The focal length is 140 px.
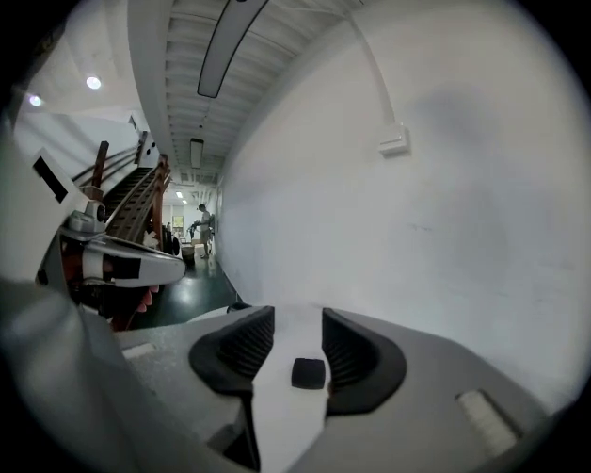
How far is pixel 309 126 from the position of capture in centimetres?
64.6

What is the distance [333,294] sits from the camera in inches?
21.50

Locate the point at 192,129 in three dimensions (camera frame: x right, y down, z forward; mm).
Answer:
(-1669, -1722, 1686)

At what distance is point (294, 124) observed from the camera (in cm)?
75.6

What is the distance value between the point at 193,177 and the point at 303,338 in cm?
473.6

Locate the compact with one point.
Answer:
(308, 374)

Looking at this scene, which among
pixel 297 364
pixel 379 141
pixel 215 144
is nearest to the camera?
pixel 297 364

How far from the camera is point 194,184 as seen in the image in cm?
368.9

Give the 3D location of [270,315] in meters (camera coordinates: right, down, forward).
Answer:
(-0.019, 0.060, 0.100)

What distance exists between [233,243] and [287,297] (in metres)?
1.357

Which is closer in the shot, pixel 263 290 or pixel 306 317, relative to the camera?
pixel 306 317

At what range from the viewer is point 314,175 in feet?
2.052

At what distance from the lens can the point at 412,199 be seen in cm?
31.9

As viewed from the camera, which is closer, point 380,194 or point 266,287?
point 380,194

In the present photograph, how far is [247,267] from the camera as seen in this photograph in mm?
1428

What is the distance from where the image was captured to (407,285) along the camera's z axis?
32.9 centimetres

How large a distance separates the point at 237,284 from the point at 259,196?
126.5cm

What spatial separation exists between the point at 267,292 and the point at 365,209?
2.987 ft
